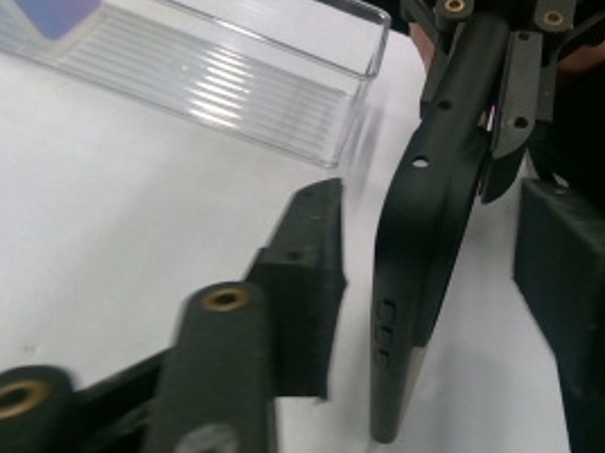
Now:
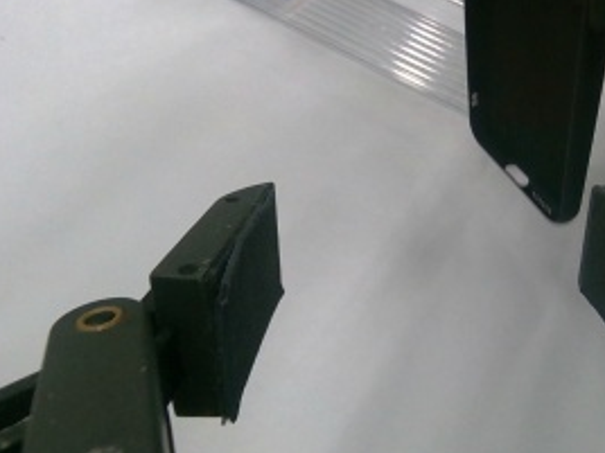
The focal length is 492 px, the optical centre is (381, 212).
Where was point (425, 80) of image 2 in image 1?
[244, 122]
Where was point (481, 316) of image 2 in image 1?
[354, 382]
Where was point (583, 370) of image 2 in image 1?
[462, 409]
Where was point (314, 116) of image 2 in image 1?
[116, 183]
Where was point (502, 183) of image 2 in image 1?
hidden
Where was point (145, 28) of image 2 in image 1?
out of view
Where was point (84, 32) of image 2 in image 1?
out of view
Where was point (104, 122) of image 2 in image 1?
out of view
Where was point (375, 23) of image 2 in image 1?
[175, 62]
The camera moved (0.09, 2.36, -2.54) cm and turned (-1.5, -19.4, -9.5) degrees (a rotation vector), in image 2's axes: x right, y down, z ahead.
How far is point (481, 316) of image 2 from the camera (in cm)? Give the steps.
Same point in image 1: (354, 382)
Lens distortion: small
With the camera's turn undone = (354, 382) rotated by (1.5, 19.4, 9.5) degrees = (495, 380)
Parallax in y = 380 - 316 = 64 px
Pixels from centre = 380 - 212 = 168 px
Depth = (focal length · move down - pixels from centre · move ahead) / parallax = (492 · 2.36 - 168 · (-2.54)) / 64 = (1161.12 - (-426.72)) / 64 = 1587.84 / 64 = 24.8 cm
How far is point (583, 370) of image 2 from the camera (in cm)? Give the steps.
Same point in image 1: (462, 409)
Lens distortion: small
With the camera's turn undone = (462, 409) rotated by (1.5, 19.4, 9.5) degrees = (609, 441)
Parallax in y = 441 - 370 = 71 px
Pixels from centre = 441 - 212 = 229 px
Depth = (focal length · move down - pixels from centre · move ahead) / parallax = (492 · 2.36 - 229 · (-2.54)) / 71 = (1161.12 - (-581.66)) / 71 = 1742.78 / 71 = 24.5 cm
